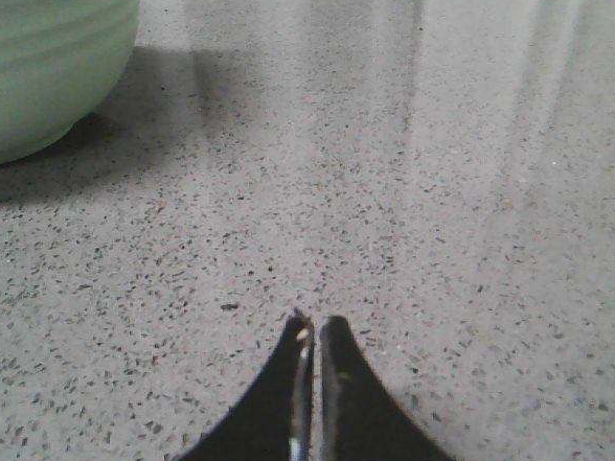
farther from lens, point (149, 156) or point (380, 275) - Point (149, 156).
estimated depth of point (19, 77) - 7.8 inches.
point (19, 77) / point (149, 156) distance - 2.8 inches.
camera-to-point (302, 294) distance - 7.2 inches.
line length point (240, 205) to point (302, 294) - 2.4 inches.
